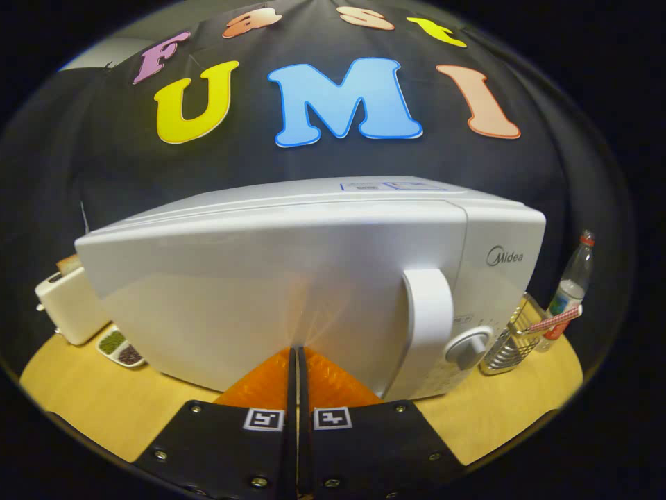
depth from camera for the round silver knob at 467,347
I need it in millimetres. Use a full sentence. The camera is separated from the round silver knob at 467,347 by 126 millimetres.
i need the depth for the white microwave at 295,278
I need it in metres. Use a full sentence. From the lens, the white microwave at 295,278 is about 0.11 metres away.
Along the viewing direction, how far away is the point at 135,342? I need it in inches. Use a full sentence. The range from the camera to the point at 135,342 is 6 inches.
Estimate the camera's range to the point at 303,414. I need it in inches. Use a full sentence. In camera coordinates, the point at 303,414 has a depth of 3 inches.
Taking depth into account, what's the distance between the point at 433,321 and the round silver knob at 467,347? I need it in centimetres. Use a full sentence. A string stretched from the point at 433,321 to the round silver knob at 467,347 would measure 7 centimetres.
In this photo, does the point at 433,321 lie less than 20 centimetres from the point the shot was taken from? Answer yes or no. yes
